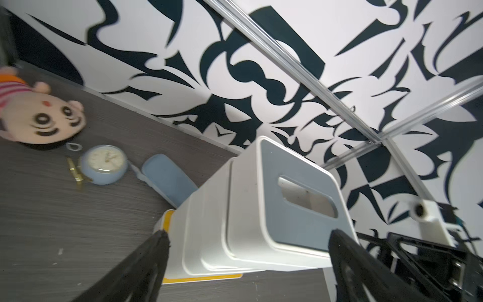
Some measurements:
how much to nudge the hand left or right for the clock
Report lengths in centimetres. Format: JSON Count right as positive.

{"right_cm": -32.7}

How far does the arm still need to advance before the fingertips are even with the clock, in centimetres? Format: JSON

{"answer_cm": 26.3}

